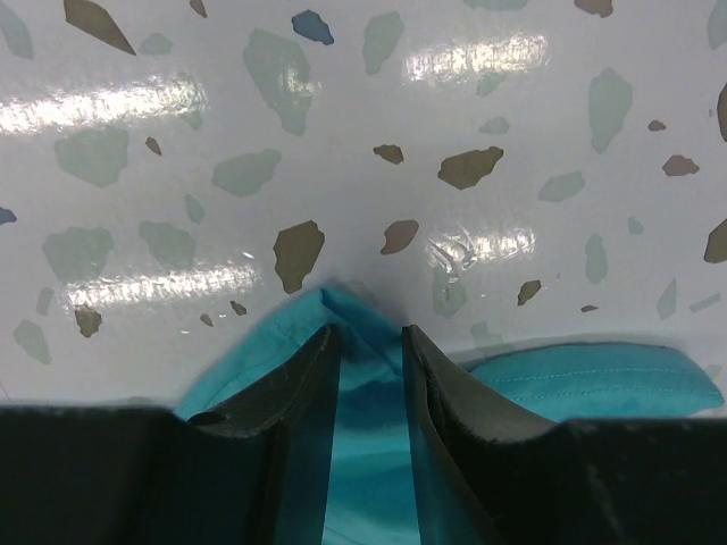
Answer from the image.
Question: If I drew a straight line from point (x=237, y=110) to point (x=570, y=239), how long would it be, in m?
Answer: 0.108 meters.

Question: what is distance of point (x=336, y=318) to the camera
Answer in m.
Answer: 0.146 meters.

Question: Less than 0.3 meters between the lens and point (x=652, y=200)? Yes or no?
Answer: Yes.

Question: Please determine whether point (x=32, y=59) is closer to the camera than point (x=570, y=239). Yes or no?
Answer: Yes.

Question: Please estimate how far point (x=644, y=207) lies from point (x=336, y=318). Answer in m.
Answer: 0.104 meters.

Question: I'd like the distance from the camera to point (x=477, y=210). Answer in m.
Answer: 0.137 meters.

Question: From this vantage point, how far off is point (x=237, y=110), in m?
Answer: 0.122 meters.

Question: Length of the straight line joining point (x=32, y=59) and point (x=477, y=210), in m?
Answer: 0.127 meters.

